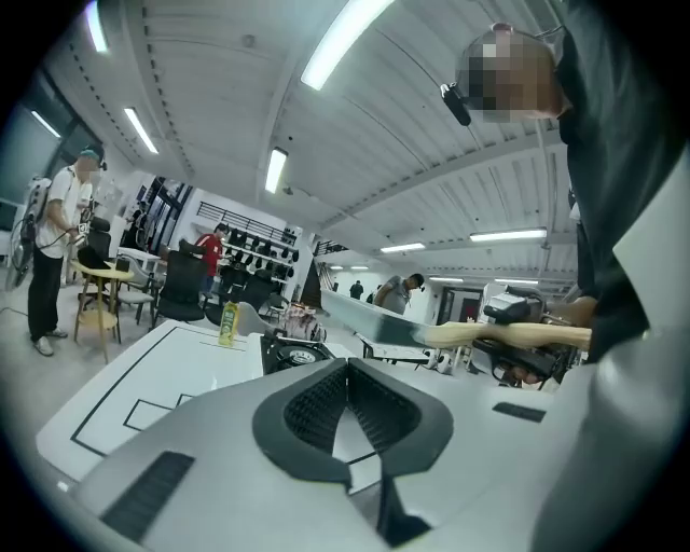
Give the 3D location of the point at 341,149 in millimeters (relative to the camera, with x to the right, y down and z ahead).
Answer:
(-57, -1683, 1777)

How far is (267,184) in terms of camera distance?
2324mm

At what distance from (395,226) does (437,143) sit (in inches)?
83.90

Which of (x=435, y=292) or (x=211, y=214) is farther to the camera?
(x=211, y=214)

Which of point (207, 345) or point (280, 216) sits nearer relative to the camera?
point (207, 345)

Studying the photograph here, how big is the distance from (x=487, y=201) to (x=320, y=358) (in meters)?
2.83

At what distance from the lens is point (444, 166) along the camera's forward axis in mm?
1496

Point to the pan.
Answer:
[372,318]

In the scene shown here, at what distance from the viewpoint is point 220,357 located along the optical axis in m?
0.38

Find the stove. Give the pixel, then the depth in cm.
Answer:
[289, 353], 38.3 cm

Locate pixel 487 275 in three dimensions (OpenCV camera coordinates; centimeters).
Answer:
(394.2, -9.0, 365.4)

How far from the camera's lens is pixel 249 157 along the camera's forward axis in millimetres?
2133

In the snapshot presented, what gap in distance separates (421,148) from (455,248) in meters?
2.41

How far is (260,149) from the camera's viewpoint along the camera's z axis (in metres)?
1.93

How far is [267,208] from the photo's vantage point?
3.79 m

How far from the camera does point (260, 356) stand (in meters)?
0.33

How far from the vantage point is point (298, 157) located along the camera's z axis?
2060 mm

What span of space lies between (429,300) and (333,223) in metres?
3.37

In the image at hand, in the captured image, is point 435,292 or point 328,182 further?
point 435,292
